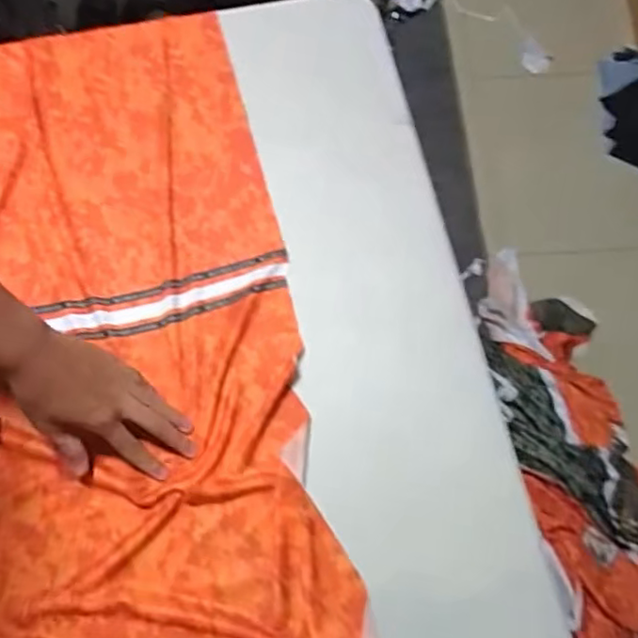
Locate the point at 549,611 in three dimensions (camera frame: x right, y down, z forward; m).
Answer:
(0.191, 0.243, 0.504)

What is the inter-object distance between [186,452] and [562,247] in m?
1.22

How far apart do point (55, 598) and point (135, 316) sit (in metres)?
0.25

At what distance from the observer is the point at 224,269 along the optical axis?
591 millimetres

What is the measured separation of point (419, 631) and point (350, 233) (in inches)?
16.01

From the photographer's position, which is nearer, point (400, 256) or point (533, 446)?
point (400, 256)

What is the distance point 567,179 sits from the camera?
1.51 meters

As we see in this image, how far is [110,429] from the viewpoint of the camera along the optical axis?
1.632ft

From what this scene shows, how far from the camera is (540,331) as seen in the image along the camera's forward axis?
1.34 m

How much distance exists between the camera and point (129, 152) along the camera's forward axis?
623 mm

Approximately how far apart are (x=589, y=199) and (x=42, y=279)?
1.34m

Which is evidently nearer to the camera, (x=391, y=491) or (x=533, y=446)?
(x=391, y=491)

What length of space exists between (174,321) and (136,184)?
0.15m

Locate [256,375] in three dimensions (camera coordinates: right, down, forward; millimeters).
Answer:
(-60, 54, 562)

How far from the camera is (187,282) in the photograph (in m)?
0.58

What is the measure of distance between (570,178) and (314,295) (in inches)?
42.97

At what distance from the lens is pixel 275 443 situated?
54.9 cm

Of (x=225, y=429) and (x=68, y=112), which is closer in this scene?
(x=225, y=429)

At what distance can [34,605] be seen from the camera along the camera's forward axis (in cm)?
49.4

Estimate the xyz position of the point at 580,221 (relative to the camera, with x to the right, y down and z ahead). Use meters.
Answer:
(0.643, -0.241, 1.484)

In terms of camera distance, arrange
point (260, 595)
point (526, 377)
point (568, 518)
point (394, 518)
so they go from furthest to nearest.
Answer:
1. point (526, 377)
2. point (568, 518)
3. point (394, 518)
4. point (260, 595)

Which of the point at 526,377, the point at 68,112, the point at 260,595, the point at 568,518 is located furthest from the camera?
the point at 526,377

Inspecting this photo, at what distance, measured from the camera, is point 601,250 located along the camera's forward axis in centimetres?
146.0
